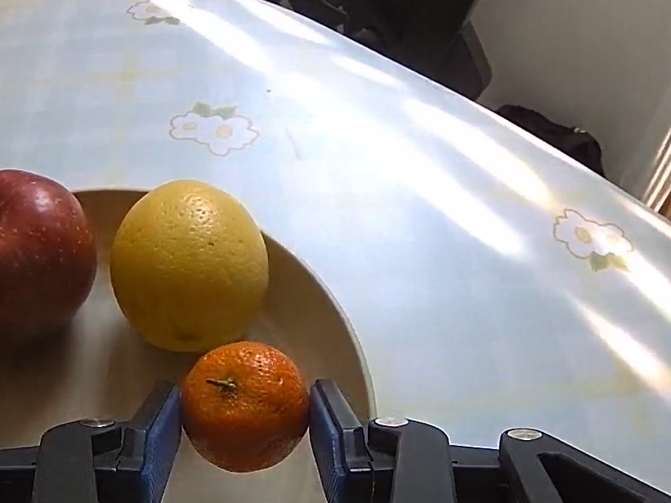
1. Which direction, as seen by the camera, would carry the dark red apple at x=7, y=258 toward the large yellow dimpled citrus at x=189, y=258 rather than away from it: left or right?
Right.
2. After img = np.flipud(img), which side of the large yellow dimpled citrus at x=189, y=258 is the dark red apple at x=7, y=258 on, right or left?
Left.
